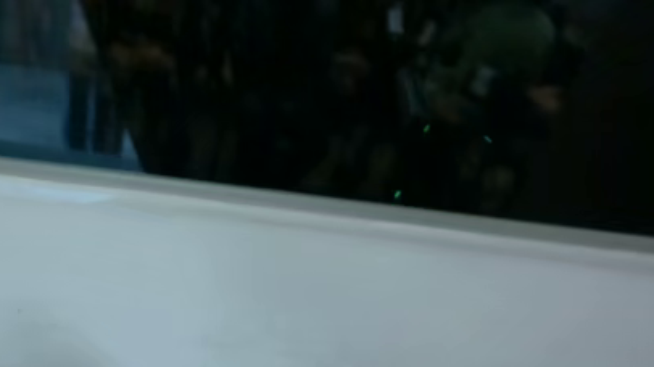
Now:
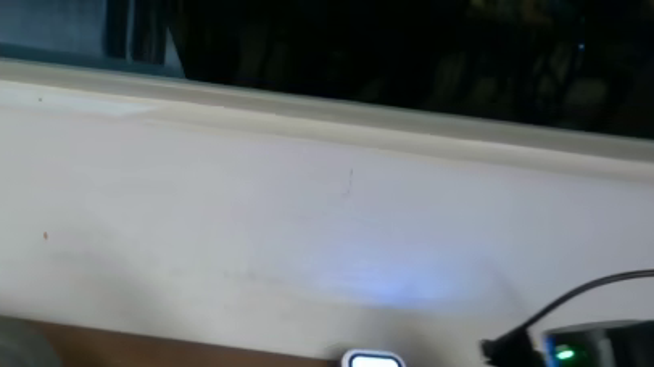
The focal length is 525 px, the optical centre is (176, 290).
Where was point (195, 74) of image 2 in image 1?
[150, 166]
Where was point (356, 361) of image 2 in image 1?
out of view
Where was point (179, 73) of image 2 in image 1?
[136, 164]
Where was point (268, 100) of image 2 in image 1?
[212, 191]
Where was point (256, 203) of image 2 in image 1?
[206, 277]
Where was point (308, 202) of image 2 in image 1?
[250, 275]
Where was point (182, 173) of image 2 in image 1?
[141, 251]
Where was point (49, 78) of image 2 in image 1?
[26, 172]
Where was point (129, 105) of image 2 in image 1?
[95, 195]
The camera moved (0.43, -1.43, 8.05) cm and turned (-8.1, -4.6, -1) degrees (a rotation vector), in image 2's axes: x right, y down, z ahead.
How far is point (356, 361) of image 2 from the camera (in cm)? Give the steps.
Same point in image 1: out of view, so can't triangulate
Depth ≈ 69.6 cm
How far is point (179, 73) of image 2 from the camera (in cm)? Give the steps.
Same point in image 1: (136, 164)
Lens distortion: small
With the camera's turn undone = (136, 164) rotated by (8.1, 4.6, 1) degrees = (180, 82)
Shift in y = 82 − 73 = 9 px, too small to triangulate
Depth ≈ 57.5 cm
